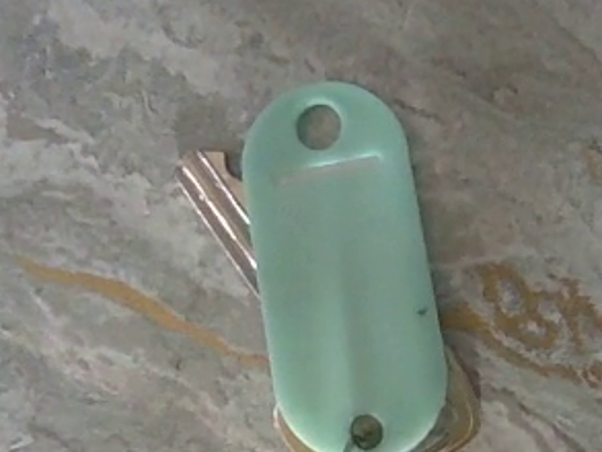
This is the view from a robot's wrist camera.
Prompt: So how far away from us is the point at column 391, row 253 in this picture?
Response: About 10.3 centimetres from the camera.

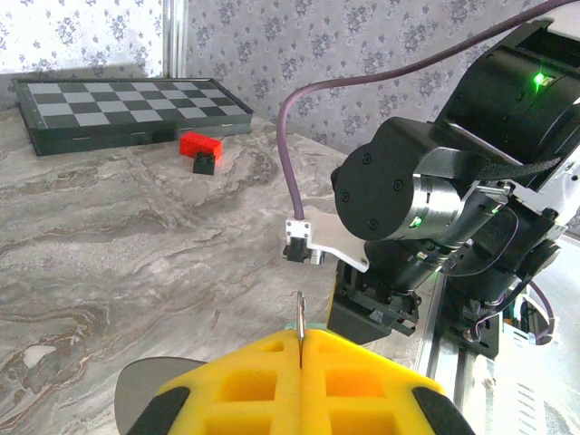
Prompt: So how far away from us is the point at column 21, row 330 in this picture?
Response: About 30.1 centimetres from the camera.

